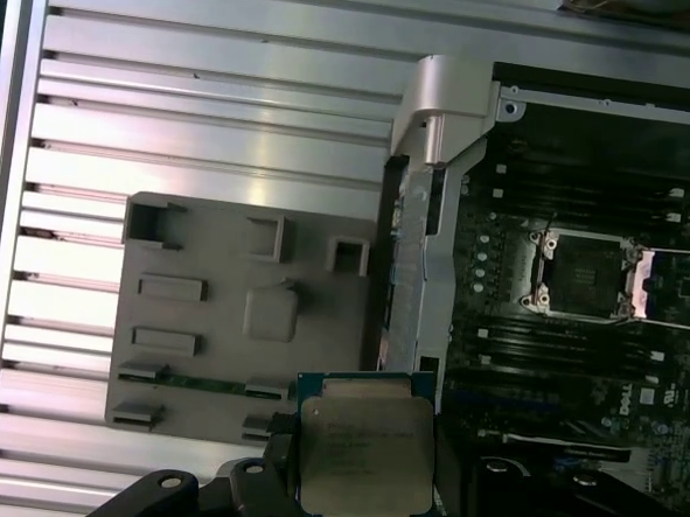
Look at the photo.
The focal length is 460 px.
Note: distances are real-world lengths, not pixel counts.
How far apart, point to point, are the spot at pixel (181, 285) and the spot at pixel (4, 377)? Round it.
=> ~18 cm
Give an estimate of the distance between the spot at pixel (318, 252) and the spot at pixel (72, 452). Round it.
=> ~28 cm
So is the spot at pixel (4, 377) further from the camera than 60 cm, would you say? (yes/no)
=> No
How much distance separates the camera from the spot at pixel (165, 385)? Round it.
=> ~40 cm
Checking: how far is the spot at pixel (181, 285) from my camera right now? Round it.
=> ~39 cm
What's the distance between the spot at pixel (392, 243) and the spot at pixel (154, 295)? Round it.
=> ~21 cm
